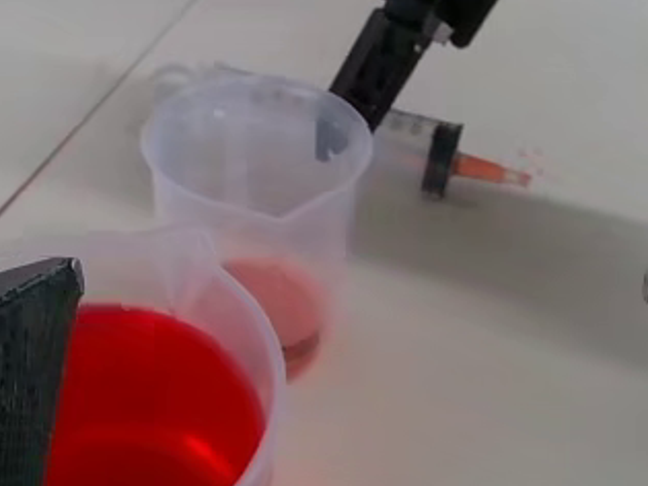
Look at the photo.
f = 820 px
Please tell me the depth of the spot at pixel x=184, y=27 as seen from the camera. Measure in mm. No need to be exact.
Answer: Around 482 mm.
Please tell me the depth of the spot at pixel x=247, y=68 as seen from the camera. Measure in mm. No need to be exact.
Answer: Around 451 mm.
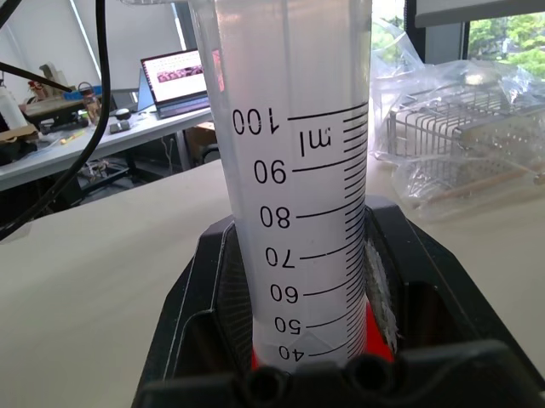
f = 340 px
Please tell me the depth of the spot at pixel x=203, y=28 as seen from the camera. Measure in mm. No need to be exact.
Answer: Around 63 mm.
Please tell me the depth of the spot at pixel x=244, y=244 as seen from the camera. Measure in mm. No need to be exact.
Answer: Around 78 mm.
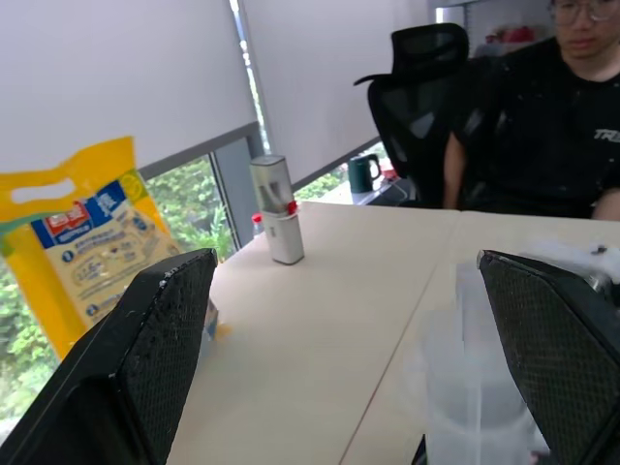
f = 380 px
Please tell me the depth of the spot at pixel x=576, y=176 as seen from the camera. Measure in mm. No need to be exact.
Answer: Around 899 mm.
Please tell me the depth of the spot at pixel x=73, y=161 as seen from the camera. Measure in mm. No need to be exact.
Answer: Around 380 mm.
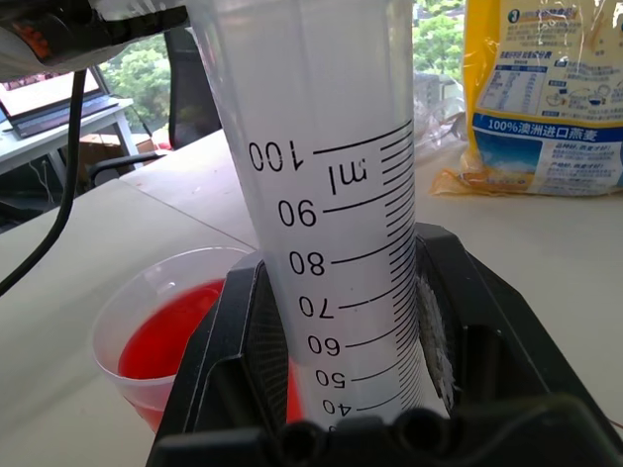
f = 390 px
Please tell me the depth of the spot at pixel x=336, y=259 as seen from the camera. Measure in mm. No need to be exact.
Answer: Around 70 mm.
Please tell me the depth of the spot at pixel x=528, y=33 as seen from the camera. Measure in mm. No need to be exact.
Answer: Around 293 mm.
